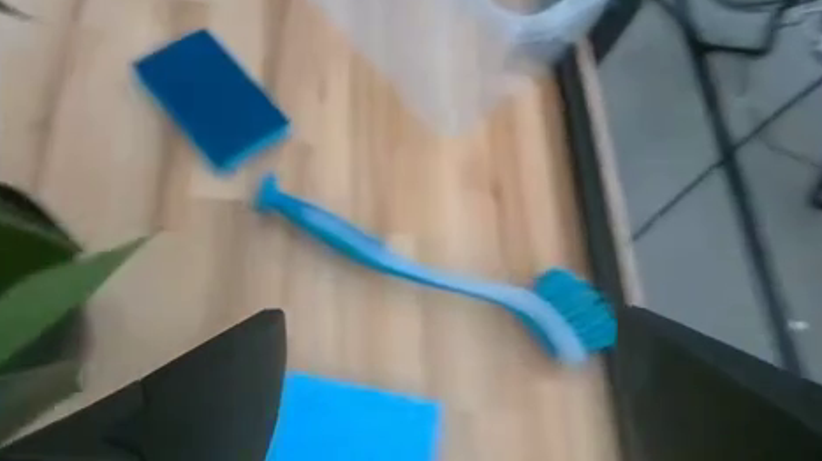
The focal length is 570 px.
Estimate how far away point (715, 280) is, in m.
1.48
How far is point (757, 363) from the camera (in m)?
0.08
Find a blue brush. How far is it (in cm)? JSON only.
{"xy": [560, 308], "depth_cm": 38.2}
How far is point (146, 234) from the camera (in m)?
0.37
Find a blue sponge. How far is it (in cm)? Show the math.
Position in the image: (220, 108)
Endpoints: (180, 126), (243, 70)
Apparent span = sqrt((243 - 180)^2 + (126 - 70)^2) = 84 px
True span: about 6.3 cm
Depth = focal length * true span / apparent span = 570 * 6.3 / 84 = 42.8 cm
